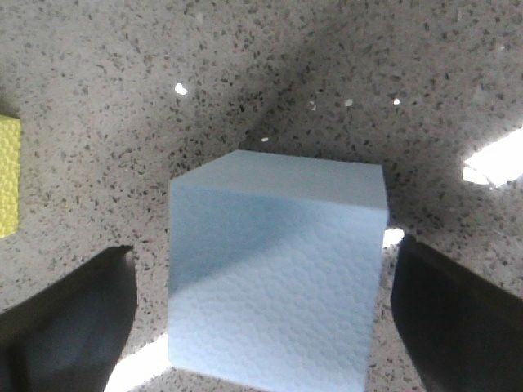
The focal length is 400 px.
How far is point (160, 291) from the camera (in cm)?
19.5
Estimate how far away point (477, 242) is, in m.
0.152
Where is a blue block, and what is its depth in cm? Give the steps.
Pixel: (276, 234)
Opposite edges: (170, 261), (378, 284)
Apparent span = √((378 − 170)² + (284 − 261)²) = 209 px
Real span ≈ 5.8 cm
Depth = focal length × real span ÷ apparent span = 400 × 5.8 ÷ 209 = 11.1 cm
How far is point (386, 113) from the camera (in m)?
0.151
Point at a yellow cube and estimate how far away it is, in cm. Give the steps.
Pixel: (10, 126)
Opposite edges: (10, 118), (10, 233)
Apparent span = 233 − 118 = 115 px
Real span ≈ 6.0 cm
Depth = focal length × real span ÷ apparent span = 400 × 6.0 ÷ 115 = 20.9 cm
